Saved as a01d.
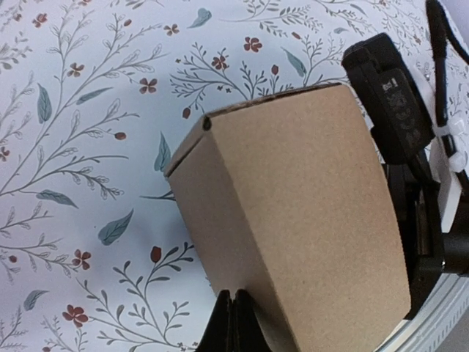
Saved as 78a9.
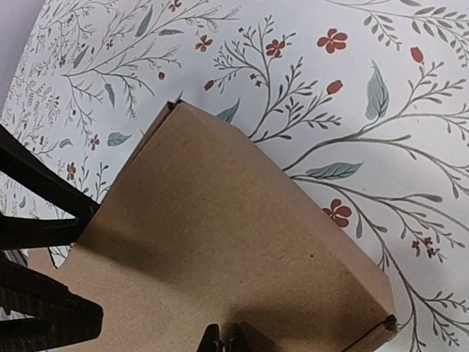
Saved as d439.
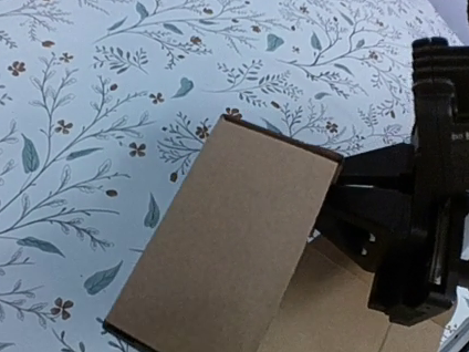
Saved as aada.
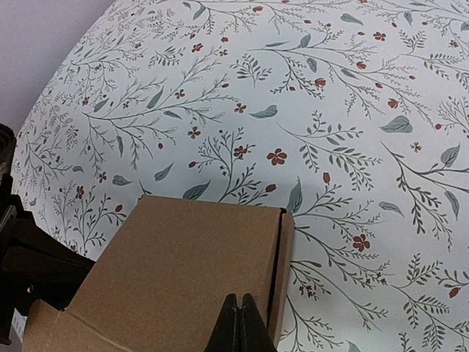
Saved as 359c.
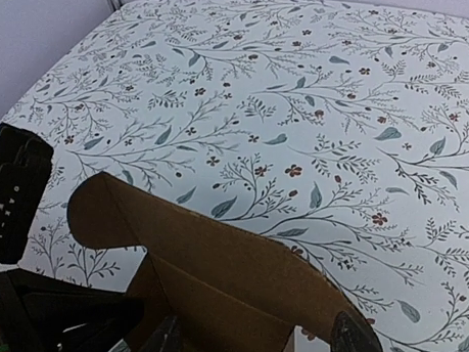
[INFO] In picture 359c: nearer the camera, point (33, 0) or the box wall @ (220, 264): The box wall @ (220, 264)
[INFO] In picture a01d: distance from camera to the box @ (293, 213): 6.9cm
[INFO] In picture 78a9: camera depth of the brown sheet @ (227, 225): 9.9cm
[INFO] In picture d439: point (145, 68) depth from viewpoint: 32.7cm
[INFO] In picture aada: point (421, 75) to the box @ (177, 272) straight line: 29.2cm
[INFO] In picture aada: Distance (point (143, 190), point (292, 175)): 15.6cm
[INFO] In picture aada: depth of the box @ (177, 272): 12.3cm
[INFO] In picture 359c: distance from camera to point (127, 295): 19.7cm
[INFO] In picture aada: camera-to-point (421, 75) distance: 20.4cm
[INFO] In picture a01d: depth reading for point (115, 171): 15.8cm
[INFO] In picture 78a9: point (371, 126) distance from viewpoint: 14.0cm
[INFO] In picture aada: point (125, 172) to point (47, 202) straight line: 17.2cm
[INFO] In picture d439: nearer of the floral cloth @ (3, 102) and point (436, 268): Point (436, 268)
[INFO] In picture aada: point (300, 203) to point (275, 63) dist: 15.9cm
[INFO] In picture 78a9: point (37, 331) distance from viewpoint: 7.1cm
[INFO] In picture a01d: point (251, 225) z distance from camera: 6.4cm
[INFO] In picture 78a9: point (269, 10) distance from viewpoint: 18.0cm
